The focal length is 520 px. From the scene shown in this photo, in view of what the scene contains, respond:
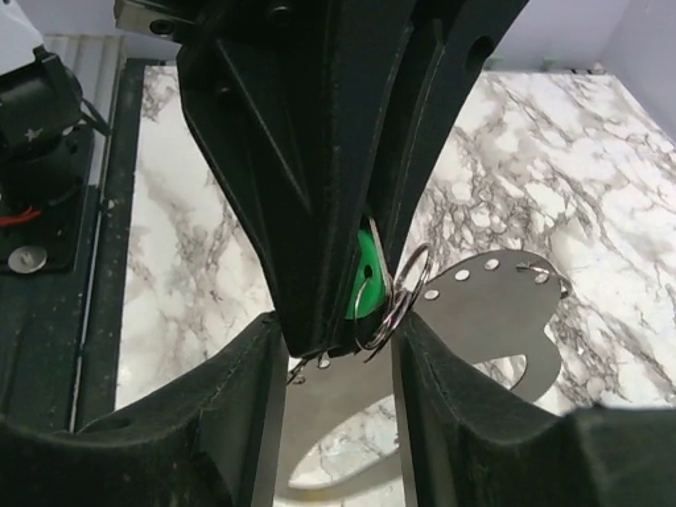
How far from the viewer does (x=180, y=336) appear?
0.435 m

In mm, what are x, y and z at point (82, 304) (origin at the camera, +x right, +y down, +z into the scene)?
(-217, 43, 448)

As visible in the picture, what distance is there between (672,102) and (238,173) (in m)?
0.803

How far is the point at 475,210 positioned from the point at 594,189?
0.560 feet

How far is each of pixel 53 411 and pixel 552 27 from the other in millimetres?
831

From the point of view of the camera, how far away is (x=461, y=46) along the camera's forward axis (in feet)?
0.366

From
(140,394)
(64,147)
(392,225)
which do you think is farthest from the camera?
(64,147)

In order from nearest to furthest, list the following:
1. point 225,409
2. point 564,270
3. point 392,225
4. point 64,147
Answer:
1. point 225,409
2. point 392,225
3. point 64,147
4. point 564,270

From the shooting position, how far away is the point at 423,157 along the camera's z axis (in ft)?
0.398

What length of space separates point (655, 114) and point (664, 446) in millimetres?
883

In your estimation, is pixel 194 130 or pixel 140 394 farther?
pixel 140 394

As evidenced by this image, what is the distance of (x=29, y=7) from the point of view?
0.661 meters

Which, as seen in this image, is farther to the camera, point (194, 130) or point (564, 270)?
point (564, 270)

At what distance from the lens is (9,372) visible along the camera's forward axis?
402 mm

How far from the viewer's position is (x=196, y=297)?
0.460 metres

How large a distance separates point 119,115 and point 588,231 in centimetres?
55.4

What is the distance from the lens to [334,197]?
0.367 feet

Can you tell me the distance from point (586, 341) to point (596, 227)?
162 mm

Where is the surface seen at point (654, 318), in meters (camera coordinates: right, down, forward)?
(0.316, 0.065, 0.499)

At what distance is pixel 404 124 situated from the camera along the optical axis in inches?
4.56

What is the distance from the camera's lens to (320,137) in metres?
0.109

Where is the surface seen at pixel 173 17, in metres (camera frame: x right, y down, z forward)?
(-0.041, -0.059, 0.131)

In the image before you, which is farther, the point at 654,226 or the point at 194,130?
the point at 654,226
